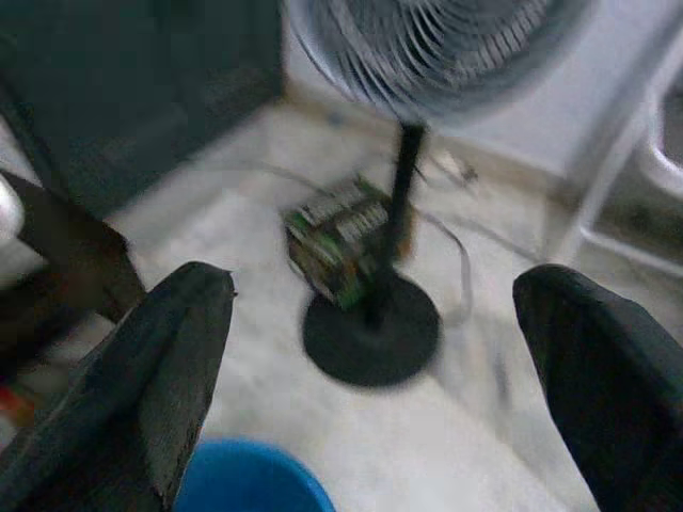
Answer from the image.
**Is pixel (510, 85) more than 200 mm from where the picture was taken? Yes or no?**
Yes

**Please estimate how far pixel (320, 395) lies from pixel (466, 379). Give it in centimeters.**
~27.4 cm

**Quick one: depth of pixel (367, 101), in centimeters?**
~39.6 cm

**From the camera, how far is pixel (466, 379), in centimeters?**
~81.4 cm

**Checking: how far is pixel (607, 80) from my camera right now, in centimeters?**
~92.6 cm

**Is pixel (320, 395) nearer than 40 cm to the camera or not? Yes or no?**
No

